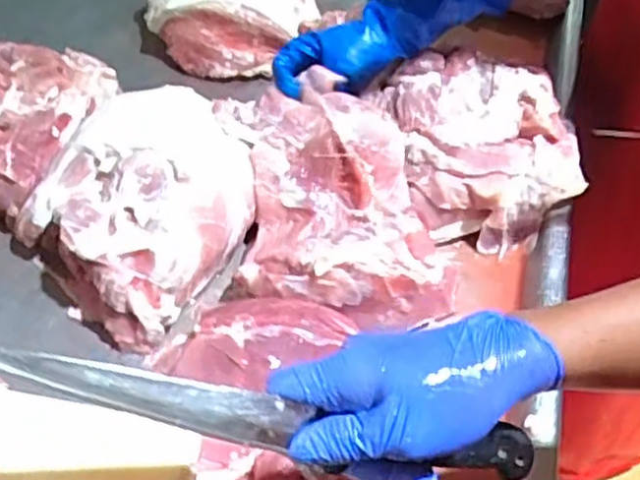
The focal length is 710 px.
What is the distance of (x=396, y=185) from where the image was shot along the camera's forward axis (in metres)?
0.742

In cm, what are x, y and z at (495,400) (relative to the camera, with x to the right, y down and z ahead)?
(8.7, 8.0, 34.7)

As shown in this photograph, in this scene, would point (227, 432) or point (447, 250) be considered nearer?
point (227, 432)

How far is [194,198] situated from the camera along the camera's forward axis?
2.206 ft

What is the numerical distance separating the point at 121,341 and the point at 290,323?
0.567 feet

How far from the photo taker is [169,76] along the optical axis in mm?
953

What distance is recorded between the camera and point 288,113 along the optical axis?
0.747 metres

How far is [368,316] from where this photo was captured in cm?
66.6

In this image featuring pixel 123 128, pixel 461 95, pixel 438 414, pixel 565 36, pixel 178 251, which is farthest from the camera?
pixel 565 36

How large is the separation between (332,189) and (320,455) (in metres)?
0.404

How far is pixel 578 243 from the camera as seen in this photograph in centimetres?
89.0

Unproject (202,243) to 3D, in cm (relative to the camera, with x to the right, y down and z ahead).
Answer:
(-11.0, 0.3, 66.7)

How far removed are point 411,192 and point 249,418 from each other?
43.0 cm

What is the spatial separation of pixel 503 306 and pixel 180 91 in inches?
16.69

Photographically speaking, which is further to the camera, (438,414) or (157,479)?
(157,479)

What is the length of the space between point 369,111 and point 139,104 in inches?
9.57

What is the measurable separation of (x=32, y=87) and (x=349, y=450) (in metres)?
0.619

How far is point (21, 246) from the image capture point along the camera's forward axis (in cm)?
75.3

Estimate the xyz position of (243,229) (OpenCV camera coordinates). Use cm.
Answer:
(-7.8, -1.1, 72.6)

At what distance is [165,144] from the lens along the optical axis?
713 millimetres

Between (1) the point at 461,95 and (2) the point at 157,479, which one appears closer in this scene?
(2) the point at 157,479

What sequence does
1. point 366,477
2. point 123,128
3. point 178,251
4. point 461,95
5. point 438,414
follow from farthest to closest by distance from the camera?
point 461,95 > point 123,128 > point 178,251 > point 366,477 > point 438,414

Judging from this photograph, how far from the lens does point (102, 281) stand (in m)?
0.653
